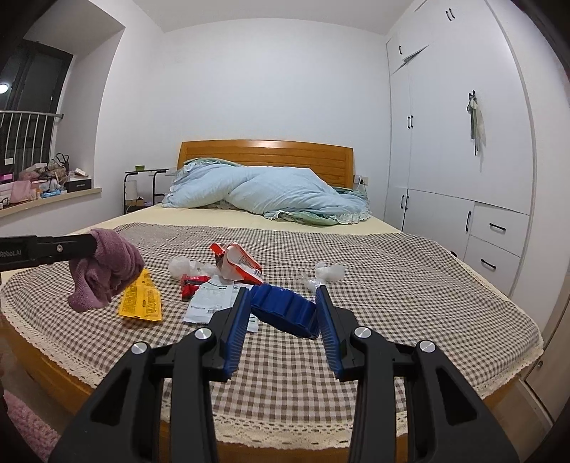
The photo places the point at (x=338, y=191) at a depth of 6.4 ft.
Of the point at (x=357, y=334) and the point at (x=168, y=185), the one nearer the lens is the point at (x=357, y=334).
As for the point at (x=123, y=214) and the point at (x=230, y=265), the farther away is the point at (x=123, y=214).
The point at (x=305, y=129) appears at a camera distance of 6.6 ft.
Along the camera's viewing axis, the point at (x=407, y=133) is 5.5 ft out.
